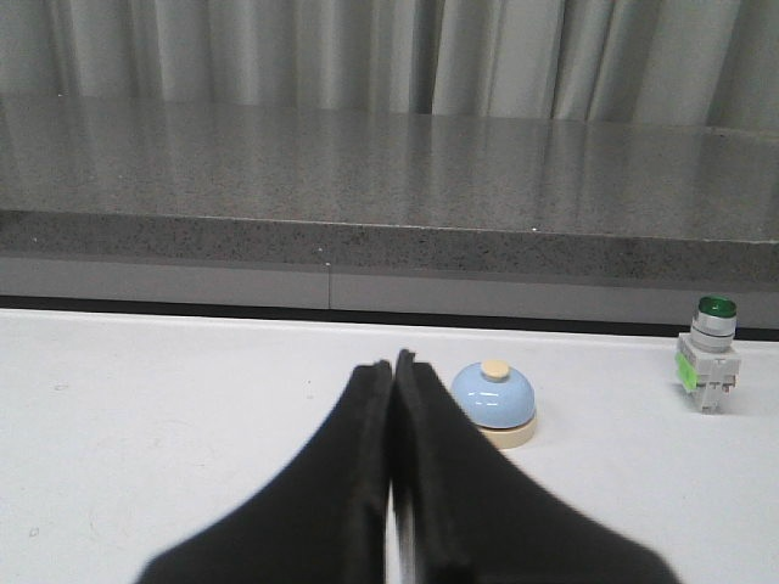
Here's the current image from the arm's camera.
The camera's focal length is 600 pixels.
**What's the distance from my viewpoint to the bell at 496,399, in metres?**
About 0.395 metres

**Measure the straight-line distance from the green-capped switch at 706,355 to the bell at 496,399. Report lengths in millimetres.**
About 156 millimetres

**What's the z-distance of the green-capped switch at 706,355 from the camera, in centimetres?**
About 42.1 centimetres

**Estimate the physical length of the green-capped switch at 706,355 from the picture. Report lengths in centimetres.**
About 9.0 centimetres

